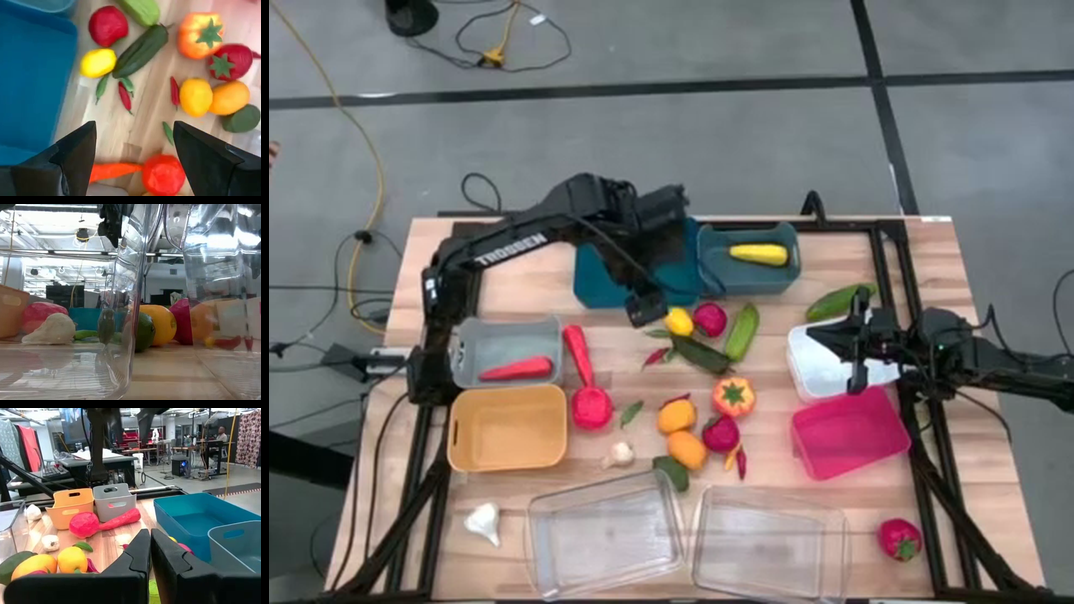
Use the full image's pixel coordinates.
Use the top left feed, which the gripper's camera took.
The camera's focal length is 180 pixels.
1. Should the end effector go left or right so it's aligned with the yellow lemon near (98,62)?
left
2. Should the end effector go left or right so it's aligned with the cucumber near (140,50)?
right
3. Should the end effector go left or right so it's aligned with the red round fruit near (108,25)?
left
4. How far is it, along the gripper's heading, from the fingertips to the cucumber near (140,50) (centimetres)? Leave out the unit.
22.6
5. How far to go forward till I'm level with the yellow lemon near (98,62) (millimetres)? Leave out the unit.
199
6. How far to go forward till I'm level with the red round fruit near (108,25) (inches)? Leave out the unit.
7.8
